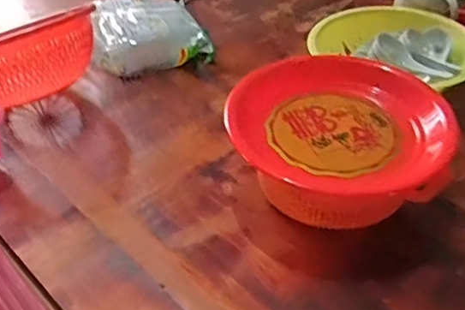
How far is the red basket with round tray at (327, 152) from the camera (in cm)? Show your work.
Opposite edges: (226, 132), (460, 132)
Actual size ~ 28.9 cm
Apparent size = 460 - 226 = 234 px
Focal length ~ 520 px
Depth = focal length * actual size / apparent size = 520 * 28.9 / 234 = 64.2 cm
